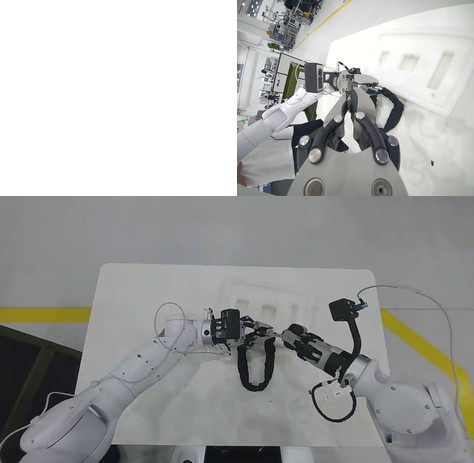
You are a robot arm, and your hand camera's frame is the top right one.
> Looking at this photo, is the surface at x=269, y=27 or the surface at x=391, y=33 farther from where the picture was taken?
surface at x=269, y=27
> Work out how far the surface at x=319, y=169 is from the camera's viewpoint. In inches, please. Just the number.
2.1
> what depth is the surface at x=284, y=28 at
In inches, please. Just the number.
173.4
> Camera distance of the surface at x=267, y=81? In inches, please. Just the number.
167.8
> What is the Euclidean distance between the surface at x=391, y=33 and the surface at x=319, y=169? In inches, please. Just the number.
16.2
